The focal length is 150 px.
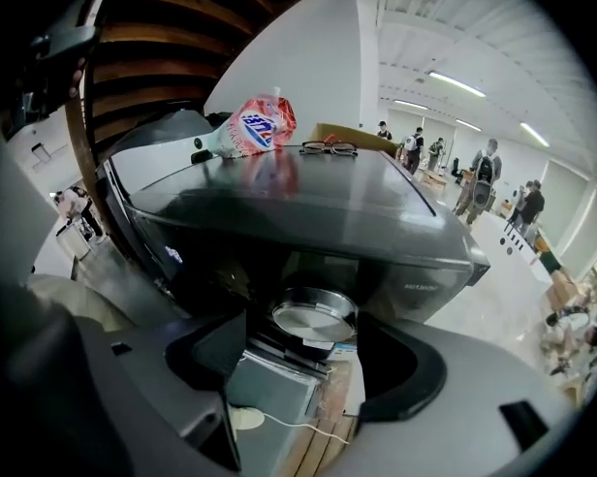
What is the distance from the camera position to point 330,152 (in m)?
0.340

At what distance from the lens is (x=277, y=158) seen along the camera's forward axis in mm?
246

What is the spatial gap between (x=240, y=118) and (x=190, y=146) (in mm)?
344

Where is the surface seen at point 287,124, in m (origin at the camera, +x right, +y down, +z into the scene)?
(-0.035, -0.360, 0.394)

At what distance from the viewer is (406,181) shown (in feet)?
0.473

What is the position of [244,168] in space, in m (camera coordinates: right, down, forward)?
(-0.081, -0.106, 0.200)

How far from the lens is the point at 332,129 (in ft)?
2.673

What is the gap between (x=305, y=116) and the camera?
117.5cm

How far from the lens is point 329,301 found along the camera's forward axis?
0.300 ft

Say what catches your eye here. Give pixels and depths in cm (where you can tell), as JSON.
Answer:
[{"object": "silver dial", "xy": [314, 314], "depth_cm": 8.8}, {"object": "dark washing machine", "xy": [305, 203]}]

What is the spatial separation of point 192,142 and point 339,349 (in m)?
0.844

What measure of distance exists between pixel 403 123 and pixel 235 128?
650.7 cm

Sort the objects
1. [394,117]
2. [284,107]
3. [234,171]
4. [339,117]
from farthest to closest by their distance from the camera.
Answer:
[394,117], [339,117], [284,107], [234,171]

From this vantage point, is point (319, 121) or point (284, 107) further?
point (319, 121)

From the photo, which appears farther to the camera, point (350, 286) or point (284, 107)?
point (284, 107)

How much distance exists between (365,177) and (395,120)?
653.2 centimetres

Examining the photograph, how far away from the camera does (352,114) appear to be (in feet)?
3.478

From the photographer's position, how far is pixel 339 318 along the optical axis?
0.287 feet
